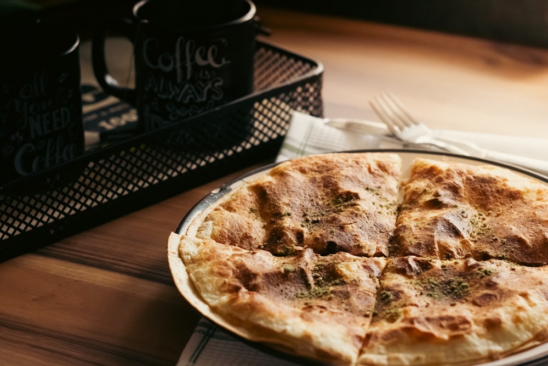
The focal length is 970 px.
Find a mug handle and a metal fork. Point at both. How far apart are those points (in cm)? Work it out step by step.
Mug handle: at (102, 66), depth ≈ 77.7 cm
Metal fork: at (412, 125), depth ≈ 77.2 cm
Offset in the image plane ≈ 25.3 cm
Depth offset = 77.7 − 77.2 = 0.5 cm
Total distance = √(offset in the image plane² + depth offset²) = √(25.3² + 0.5²) = 25.3 cm
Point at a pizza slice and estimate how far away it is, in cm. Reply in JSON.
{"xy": [314, 207], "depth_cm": 63.2}
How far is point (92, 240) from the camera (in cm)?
67.3
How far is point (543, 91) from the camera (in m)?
0.92
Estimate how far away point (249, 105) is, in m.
0.75
